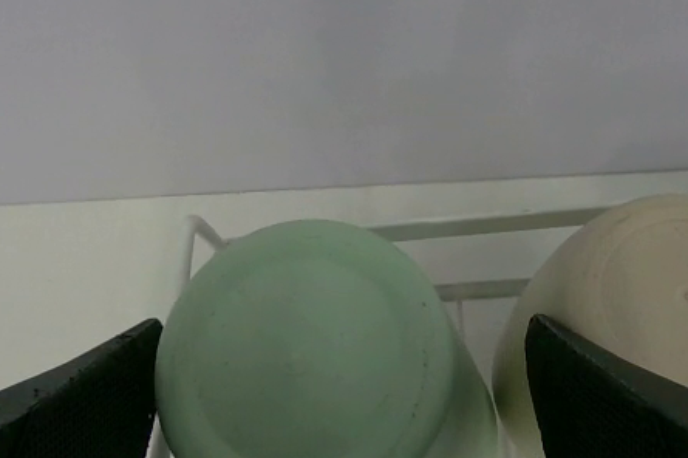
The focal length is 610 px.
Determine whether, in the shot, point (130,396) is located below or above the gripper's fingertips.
below

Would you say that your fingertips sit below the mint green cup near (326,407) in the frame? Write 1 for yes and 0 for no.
0

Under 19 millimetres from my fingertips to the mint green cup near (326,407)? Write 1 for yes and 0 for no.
0

